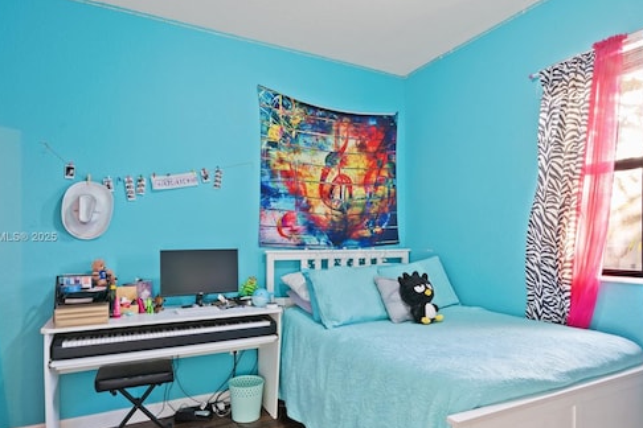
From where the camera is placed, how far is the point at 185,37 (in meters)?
2.90

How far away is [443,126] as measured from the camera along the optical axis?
11.2ft

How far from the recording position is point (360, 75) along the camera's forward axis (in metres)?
3.64

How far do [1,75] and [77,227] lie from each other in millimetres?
985

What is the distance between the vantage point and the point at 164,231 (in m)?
2.73

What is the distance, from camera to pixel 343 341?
7.09ft

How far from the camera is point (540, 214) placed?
101 inches

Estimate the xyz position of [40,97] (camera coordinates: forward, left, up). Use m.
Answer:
(2.44, 1.74, 0.72)

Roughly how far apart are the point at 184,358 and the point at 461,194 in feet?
8.10

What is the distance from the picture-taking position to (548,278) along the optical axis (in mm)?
2489

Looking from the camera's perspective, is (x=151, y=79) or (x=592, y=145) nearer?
(x=592, y=145)

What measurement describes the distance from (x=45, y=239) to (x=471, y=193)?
3.00 meters

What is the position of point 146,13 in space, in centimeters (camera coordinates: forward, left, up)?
(277, 121, 137)

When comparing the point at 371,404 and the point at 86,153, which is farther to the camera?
the point at 86,153

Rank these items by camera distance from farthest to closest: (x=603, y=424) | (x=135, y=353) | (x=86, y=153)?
1. (x=86, y=153)
2. (x=135, y=353)
3. (x=603, y=424)

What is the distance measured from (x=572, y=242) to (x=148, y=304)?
8.69 feet

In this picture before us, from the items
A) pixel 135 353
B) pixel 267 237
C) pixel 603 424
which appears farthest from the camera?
pixel 267 237

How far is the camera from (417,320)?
252 cm

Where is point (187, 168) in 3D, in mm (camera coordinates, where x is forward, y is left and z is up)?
(2834, 972, 324)

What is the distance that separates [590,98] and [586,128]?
0.55 feet

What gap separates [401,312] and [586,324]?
106cm

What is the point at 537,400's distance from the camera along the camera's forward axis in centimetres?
153

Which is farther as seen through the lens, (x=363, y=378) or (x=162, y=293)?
(x=162, y=293)
